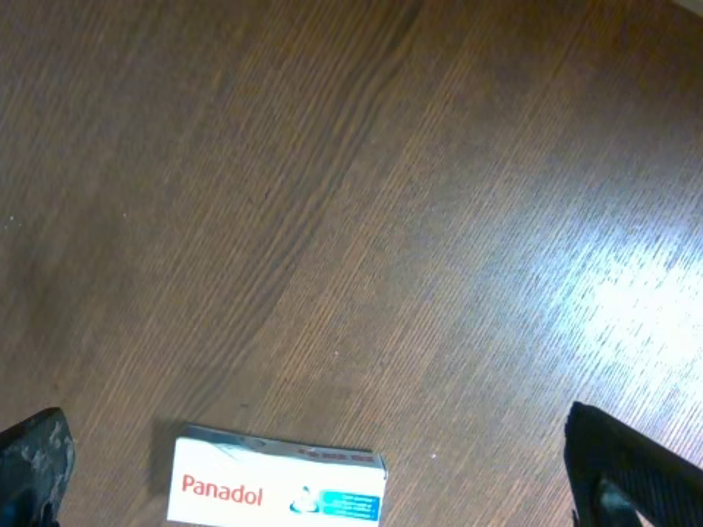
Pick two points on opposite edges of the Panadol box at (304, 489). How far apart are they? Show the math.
Real size ≈ 11.8 cm
Opposite edges: (173, 471), (381, 501)
Size in pixels = √((381 − 173)² + (501 − 471)²) = 210 px
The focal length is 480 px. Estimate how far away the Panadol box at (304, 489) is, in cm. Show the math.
Distance from the camera = focal length × real size ÷ size in pixels = 480 × 11.8 ÷ 210 = 27.0 cm
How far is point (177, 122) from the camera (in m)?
0.288
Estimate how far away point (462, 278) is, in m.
0.286
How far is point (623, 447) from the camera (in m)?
0.074
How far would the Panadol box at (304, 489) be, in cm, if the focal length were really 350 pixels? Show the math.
Distance from the camera = focal length × real size ÷ size in pixels = 350 × 11.8 ÷ 210 = 19.7 cm
